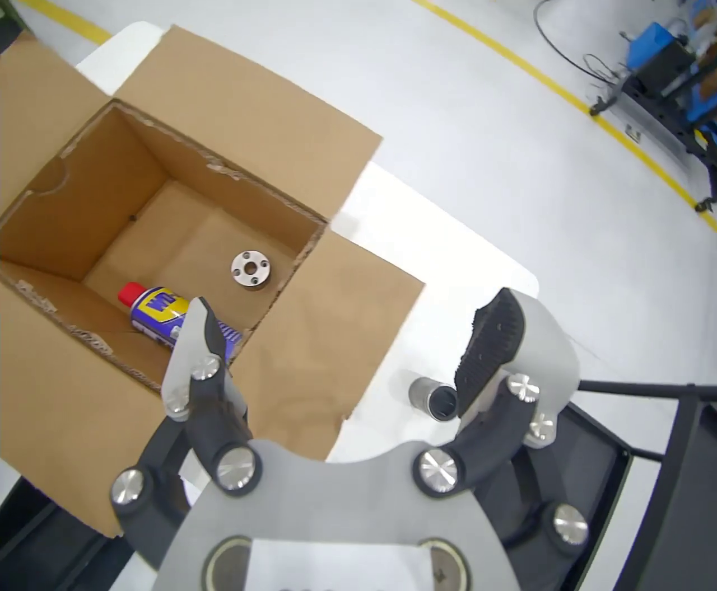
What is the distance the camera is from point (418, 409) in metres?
0.422

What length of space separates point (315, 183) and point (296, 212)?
39 mm

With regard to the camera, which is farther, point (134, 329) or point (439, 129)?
point (439, 129)

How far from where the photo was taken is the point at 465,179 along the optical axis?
134.8 centimetres

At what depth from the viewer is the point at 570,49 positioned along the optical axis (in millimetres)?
1829

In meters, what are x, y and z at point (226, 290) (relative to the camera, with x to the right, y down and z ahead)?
(-0.198, 0.009, 0.415)

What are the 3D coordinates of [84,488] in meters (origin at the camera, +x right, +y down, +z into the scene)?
(-0.230, 0.176, 0.202)

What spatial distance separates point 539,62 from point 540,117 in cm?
55.3

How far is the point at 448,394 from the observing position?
14.52 inches

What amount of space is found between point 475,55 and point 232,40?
57.62 inches

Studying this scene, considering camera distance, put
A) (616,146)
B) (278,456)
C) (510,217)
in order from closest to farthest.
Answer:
(278,456)
(510,217)
(616,146)

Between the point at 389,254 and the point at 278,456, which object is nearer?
the point at 278,456

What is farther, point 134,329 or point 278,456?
point 134,329

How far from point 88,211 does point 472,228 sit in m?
1.356

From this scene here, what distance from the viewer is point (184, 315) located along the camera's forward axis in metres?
0.345

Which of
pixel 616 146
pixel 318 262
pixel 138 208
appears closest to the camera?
pixel 318 262

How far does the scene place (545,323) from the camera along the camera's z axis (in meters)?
0.080

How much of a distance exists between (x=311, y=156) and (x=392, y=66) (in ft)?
5.326

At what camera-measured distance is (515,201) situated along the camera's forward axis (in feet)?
4.460

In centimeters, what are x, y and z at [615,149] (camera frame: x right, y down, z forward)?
(172.8, -88.7, 158.9)

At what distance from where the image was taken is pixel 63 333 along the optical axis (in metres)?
0.234

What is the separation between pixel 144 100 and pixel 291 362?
0.346 metres

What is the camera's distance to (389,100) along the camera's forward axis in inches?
54.89
